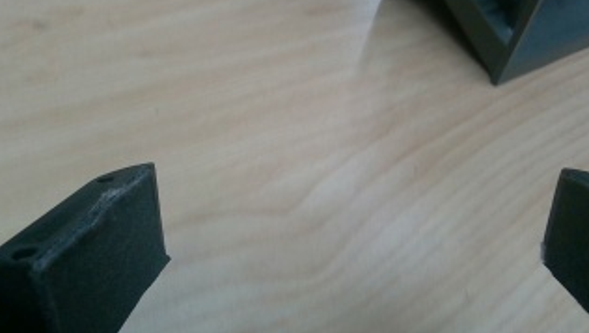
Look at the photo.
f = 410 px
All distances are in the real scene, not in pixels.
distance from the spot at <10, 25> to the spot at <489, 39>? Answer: approximately 235 millimeters
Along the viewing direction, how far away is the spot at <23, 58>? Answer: approximately 193 millimeters
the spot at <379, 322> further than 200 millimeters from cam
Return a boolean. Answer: false
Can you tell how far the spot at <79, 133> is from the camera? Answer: approximately 167 millimeters
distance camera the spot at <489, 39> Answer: approximately 187 millimeters
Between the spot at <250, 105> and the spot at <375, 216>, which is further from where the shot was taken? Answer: the spot at <250, 105>
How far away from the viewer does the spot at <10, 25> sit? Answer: approximately 209 millimeters
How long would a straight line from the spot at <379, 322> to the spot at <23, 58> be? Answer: approximately 194 millimeters
